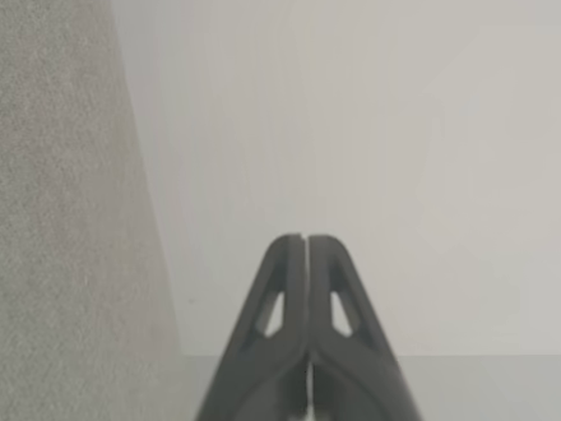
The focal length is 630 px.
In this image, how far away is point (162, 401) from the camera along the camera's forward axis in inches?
19.45

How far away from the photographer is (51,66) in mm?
307

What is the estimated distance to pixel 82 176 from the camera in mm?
343

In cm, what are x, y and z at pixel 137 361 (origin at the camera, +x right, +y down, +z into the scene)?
(-9.5, 10.0, 43.0)

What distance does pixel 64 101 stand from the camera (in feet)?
1.055

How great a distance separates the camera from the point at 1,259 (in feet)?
0.853

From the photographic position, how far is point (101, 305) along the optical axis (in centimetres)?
36.7

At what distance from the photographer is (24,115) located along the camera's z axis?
0.917 ft

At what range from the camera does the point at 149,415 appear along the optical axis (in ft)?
1.510

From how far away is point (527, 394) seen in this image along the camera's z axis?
83.4 centimetres
